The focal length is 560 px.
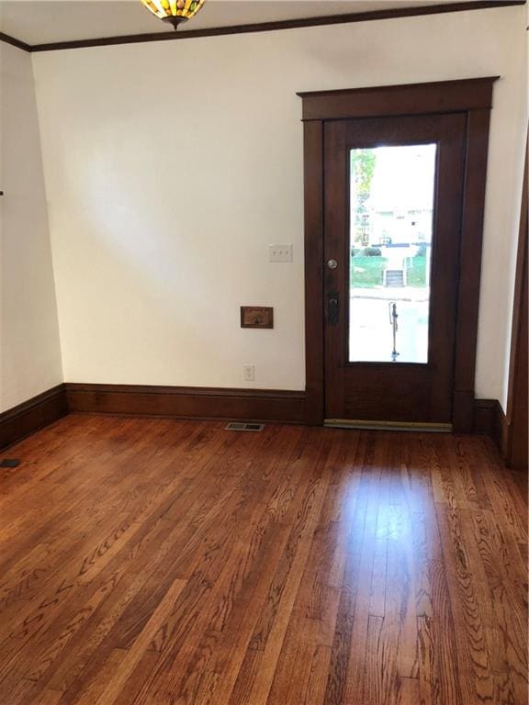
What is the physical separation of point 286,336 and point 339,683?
8.06 ft

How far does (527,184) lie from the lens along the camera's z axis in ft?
9.80

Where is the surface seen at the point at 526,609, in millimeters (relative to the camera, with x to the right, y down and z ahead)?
(976, 959, 2096)

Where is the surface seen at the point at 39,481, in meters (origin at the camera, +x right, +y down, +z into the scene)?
(-1.30, 0.75, 3.26)

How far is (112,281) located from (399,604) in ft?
9.83

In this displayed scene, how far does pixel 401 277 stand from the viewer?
3.70m

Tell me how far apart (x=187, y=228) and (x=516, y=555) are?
9.26ft

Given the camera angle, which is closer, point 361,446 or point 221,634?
point 221,634

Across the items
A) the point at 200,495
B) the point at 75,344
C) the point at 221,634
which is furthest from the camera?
the point at 75,344

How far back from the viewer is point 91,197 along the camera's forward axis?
406 cm

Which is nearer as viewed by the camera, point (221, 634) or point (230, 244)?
point (221, 634)

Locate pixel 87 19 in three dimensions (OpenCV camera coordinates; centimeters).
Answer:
(-107, -202, 341)

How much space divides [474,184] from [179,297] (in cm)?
210

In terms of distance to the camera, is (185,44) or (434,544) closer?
(434,544)

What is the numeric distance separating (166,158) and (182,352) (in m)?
1.37

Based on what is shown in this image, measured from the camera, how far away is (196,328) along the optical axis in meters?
4.10

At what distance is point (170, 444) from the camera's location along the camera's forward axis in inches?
148

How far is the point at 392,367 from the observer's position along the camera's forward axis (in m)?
3.84

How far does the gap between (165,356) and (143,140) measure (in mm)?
1526

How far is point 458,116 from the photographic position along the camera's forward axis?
3.41m

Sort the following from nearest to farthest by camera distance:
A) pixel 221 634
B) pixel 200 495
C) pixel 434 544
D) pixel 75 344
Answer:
1. pixel 221 634
2. pixel 434 544
3. pixel 200 495
4. pixel 75 344

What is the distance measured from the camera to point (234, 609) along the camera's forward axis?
214 centimetres

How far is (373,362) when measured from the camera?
386cm
